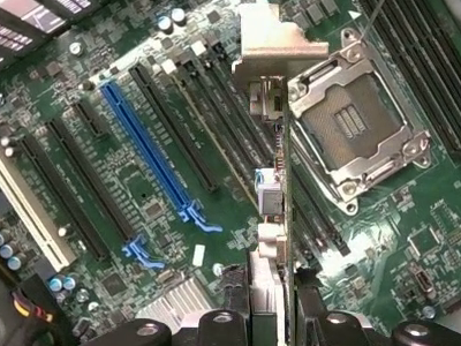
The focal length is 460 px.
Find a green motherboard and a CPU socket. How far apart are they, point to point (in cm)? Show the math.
Green motherboard: pixel (421, 223), depth ≈ 29.3 cm
CPU socket: pixel (356, 127), depth ≈ 28.6 cm
Difference in the image plane ≈ 7.5 cm
Depth difference = 29.3 - 28.6 = 0.7 cm
Distance = √(difference in the image plane² + depth difference²) = √(7.5² + 0.7²) = 7.5 cm
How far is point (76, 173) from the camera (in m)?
0.282
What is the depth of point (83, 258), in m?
0.286
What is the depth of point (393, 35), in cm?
28.6
